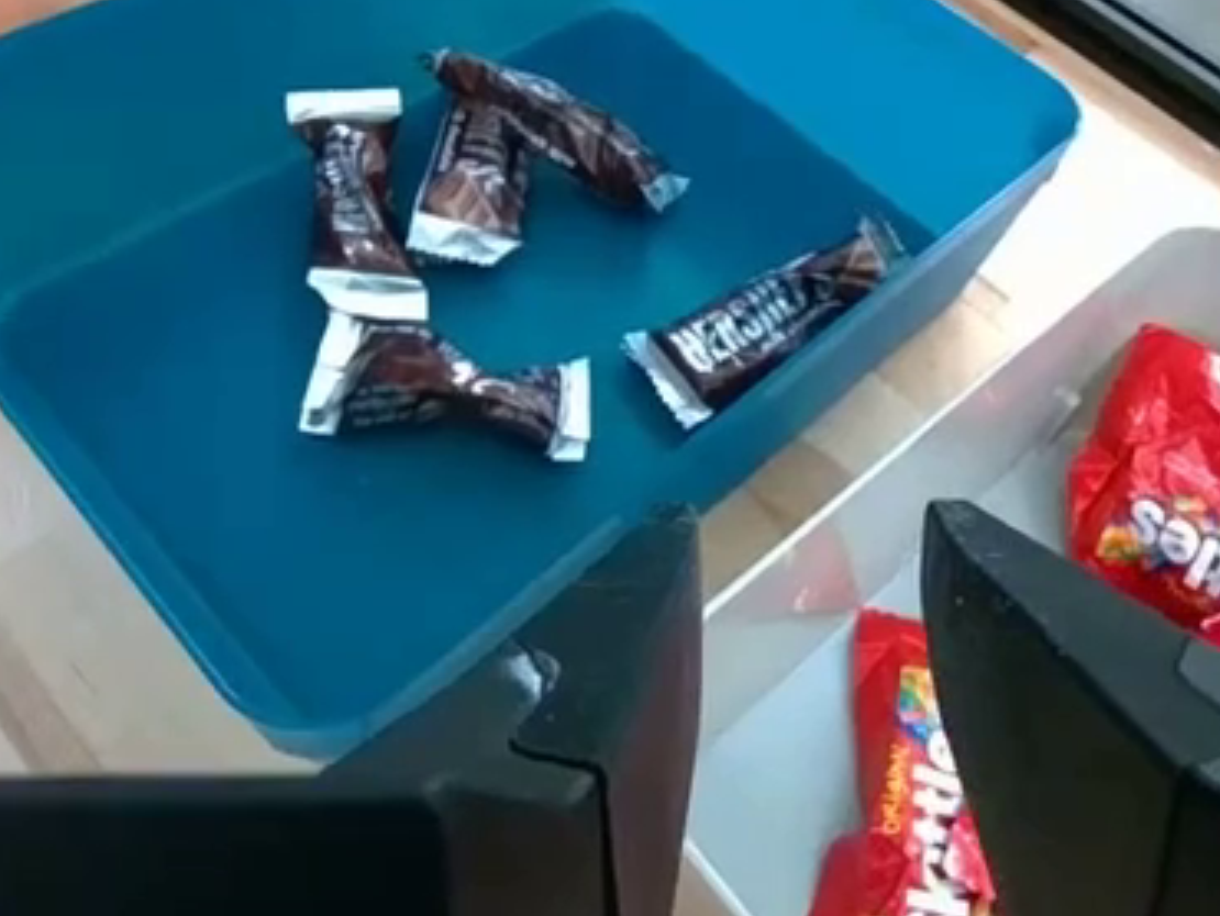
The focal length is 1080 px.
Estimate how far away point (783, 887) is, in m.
0.23
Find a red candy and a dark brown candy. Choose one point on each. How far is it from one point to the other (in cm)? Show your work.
Red candy: at (908, 897), depth ≈ 21.6 cm
Dark brown candy: at (578, 133), depth ≈ 31.4 cm
Difference in the image plane ≈ 19.4 cm
Depth difference = 31.4 − 21.6 = 9.8 cm
Distance = √(difference in the image plane² + depth difference²) = √(19.4² + 9.8²) = 21.7 cm
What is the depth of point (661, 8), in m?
0.38
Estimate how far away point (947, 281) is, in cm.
29.6
